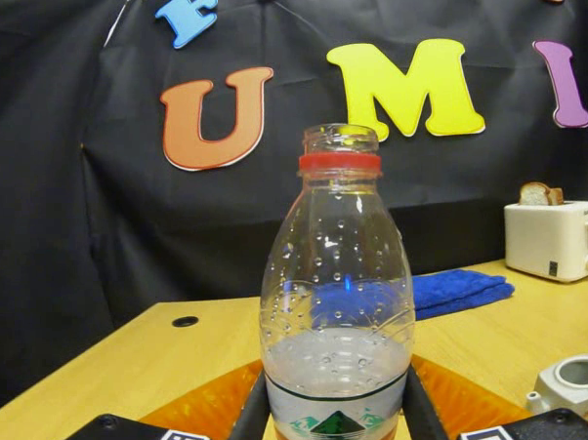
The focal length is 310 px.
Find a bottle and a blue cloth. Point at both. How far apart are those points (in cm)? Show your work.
Bottle: at (336, 288), depth ≈ 9.3 cm
Blue cloth: at (453, 291), depth ≈ 46.7 cm
Gap in the image plane ≈ 20.0 cm
Depth gap = 46.7 − 9.3 = 37.4 cm
Total distance = √(gap in the image plane² + depth gap²) = √(20.0² + 37.4²) = 42.4 cm
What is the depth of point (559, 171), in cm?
63.4
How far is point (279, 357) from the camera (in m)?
0.096
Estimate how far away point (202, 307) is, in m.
0.581
